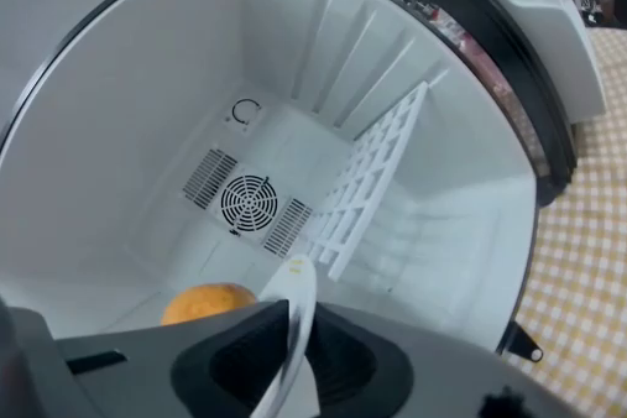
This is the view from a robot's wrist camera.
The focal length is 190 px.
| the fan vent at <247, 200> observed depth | 26.1 cm |
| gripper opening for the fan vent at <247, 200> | 8.2 cm |
